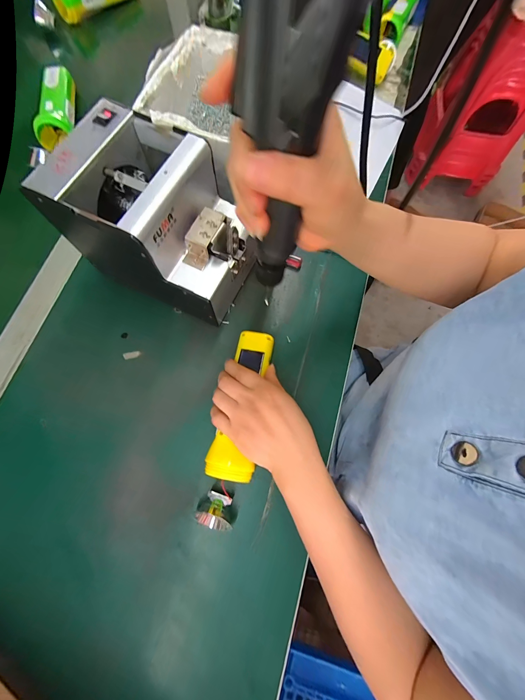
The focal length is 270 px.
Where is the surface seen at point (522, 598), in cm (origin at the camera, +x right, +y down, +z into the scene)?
(12.2, 11.7, 12.7)

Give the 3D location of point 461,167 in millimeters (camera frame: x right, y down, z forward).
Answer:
(940, -860, 1276)

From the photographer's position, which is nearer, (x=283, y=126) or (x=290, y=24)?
(x=290, y=24)

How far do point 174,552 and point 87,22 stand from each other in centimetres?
94.6

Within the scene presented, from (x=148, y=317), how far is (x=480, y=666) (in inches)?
15.80

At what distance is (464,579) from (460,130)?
166.2 centimetres

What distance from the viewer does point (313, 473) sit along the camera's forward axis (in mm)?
254

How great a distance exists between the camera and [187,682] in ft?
0.85

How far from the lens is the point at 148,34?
24.39 inches

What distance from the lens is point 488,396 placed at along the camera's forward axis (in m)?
0.18

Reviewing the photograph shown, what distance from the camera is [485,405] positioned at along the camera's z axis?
0.579 ft

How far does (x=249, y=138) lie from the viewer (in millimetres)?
146

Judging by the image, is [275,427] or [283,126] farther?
[275,427]

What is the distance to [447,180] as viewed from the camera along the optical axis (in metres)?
1.32

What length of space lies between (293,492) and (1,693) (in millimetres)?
292

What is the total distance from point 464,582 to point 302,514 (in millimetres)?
128

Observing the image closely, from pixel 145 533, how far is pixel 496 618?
0.959 ft

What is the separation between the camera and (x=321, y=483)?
0.25 meters

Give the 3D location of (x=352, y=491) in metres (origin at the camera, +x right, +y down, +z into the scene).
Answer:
(0.085, 0.133, 0.254)

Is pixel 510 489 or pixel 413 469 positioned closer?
pixel 510 489

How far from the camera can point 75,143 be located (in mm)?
250

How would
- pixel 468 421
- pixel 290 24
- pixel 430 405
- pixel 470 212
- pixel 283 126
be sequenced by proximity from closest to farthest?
pixel 290 24
pixel 283 126
pixel 468 421
pixel 430 405
pixel 470 212

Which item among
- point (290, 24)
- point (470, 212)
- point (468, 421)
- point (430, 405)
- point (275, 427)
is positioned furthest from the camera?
point (470, 212)
